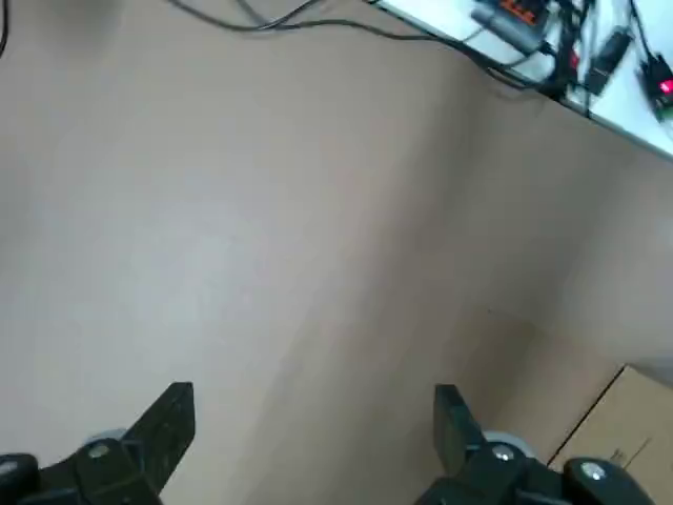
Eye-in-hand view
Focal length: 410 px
100 cm — is the box at <631, 421> closer than that to the camera? (Y/N)
=> Y
The point at <353, 302> — depth?
=> 57.7 cm
Need depth of the point at <456, 38> from the camera.
=> 53.8 cm
How far off is the point at <45, 64> from whoever took this picture?
=> 51.7 cm
Please determine how far apart the point at <204, 449> and the box at <631, 421> are.
=> 60.1 cm
Depth estimate for the point at <519, 234>, please.
=> 57.6 cm
